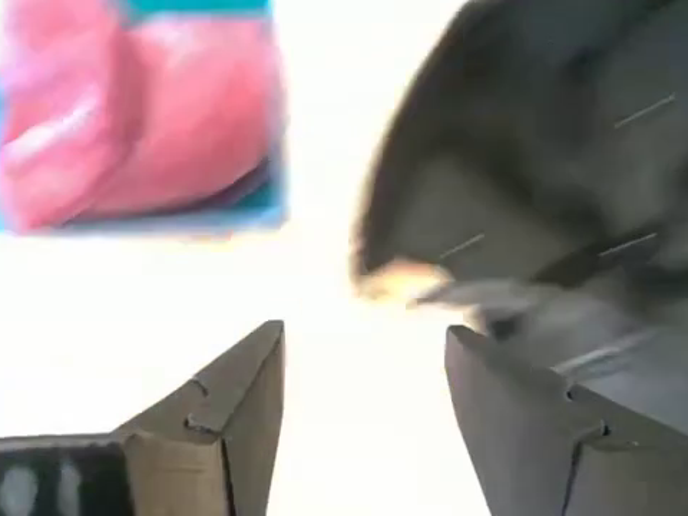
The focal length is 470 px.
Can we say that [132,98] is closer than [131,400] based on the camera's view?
Yes

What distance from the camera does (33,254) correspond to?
35.1cm

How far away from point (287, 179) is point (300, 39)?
0.366 ft

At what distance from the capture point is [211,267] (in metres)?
0.34

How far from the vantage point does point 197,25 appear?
0.31 m

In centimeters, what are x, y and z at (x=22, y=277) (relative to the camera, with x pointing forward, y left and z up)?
(35.0, 25.0, -1.5)

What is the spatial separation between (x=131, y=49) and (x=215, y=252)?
5.62 inches

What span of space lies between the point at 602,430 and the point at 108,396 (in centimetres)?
34.9

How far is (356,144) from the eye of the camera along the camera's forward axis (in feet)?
1.12

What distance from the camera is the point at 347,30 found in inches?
13.91

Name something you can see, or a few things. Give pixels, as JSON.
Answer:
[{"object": "hat", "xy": [585, 187]}]

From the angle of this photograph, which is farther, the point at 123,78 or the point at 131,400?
the point at 131,400

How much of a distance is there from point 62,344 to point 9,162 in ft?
0.46

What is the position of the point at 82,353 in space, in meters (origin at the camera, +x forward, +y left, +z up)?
(0.338, 0.196, -0.071)

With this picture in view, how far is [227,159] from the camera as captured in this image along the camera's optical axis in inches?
11.87

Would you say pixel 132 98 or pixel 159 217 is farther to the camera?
pixel 159 217

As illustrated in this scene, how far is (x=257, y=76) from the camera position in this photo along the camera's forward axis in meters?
0.30

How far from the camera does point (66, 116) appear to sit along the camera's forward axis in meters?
0.27
